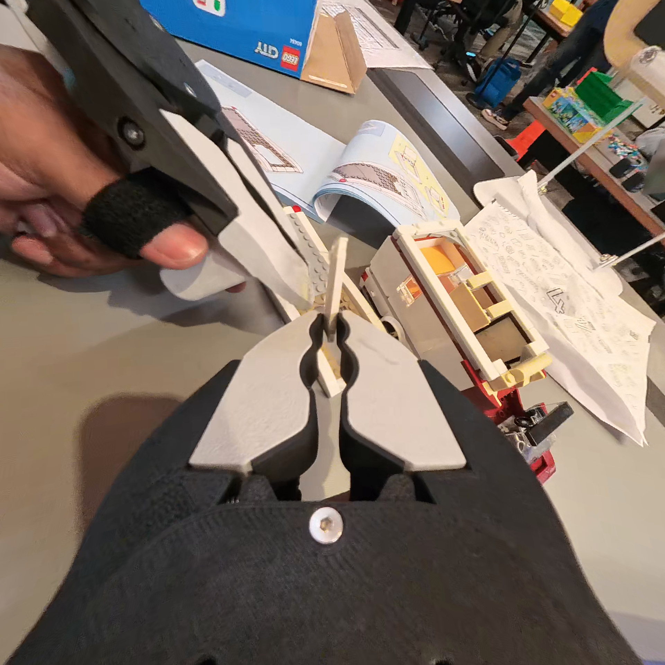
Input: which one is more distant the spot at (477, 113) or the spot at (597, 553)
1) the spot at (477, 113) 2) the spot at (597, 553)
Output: 1
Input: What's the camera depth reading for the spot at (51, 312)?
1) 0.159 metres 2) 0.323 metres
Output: 1
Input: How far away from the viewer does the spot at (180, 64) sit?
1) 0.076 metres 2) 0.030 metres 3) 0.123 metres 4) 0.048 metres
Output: 3
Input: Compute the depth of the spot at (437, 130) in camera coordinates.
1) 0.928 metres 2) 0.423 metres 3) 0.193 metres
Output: 2
